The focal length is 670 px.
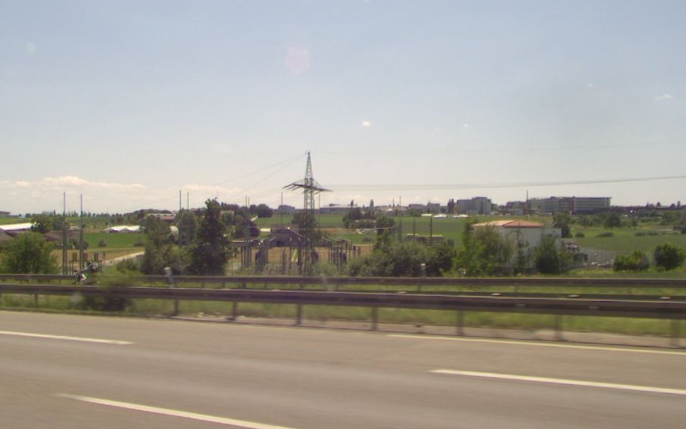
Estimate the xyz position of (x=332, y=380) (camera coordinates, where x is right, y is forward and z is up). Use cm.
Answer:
(-15, 839, -202)

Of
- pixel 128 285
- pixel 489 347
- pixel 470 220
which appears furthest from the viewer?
pixel 470 220

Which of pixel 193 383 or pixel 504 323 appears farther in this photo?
pixel 504 323

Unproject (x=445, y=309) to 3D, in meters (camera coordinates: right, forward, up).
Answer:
(2.14, 14.29, -1.95)

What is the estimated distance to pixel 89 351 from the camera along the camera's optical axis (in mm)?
10589

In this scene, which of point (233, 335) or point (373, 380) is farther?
point (233, 335)

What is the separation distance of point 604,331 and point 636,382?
254 inches

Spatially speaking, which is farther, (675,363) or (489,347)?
(489,347)

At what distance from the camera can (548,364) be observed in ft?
33.1

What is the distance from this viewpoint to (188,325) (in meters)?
15.2

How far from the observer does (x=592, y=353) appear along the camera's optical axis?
11361mm

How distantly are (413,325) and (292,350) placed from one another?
5.46m

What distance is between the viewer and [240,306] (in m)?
18.5

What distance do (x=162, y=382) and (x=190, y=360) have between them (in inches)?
76.6

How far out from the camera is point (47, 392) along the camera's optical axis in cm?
730

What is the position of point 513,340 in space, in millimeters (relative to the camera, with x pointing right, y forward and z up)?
(3267, 13155, -2352)

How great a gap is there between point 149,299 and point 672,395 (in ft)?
48.2

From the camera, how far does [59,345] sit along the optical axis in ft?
37.8

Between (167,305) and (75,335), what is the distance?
19.5 feet

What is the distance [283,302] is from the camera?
16.1 metres

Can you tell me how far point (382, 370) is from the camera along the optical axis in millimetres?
9159

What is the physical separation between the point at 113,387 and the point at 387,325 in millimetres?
9165

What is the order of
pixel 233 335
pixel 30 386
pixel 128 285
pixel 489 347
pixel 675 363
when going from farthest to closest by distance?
1. pixel 128 285
2. pixel 233 335
3. pixel 489 347
4. pixel 675 363
5. pixel 30 386
